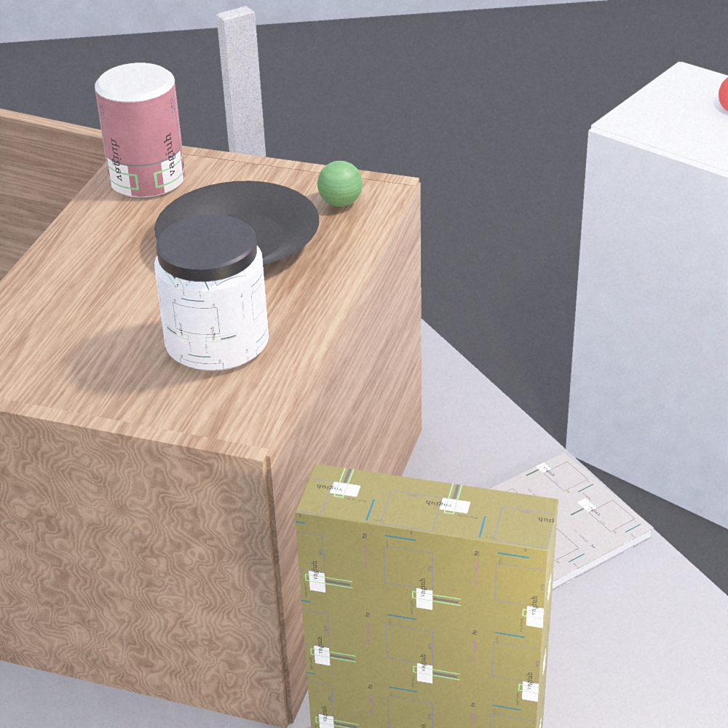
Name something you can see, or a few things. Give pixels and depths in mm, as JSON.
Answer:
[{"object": "ball", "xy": [340, 183], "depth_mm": 1390}]

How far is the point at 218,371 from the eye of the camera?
4.011 ft

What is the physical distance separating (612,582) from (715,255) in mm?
1044

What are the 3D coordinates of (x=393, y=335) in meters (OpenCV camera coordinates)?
(0.028, -0.028, 1.447)

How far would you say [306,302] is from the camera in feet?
4.254

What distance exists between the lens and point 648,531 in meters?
1.492

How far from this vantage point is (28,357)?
1.245 meters

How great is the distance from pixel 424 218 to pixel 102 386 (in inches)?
92.40

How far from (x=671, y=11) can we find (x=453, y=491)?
11.564 ft

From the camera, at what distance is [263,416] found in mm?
1176

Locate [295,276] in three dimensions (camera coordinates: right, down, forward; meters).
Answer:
(-0.061, -0.078, 1.329)

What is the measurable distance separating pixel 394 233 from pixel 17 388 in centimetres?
38.2

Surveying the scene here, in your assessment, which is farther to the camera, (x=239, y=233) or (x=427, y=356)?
(x=427, y=356)

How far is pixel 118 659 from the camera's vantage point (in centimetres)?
133.8

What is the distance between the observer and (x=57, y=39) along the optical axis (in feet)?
14.175

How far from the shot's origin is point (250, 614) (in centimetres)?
124.4

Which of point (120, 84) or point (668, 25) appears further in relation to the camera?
point (668, 25)
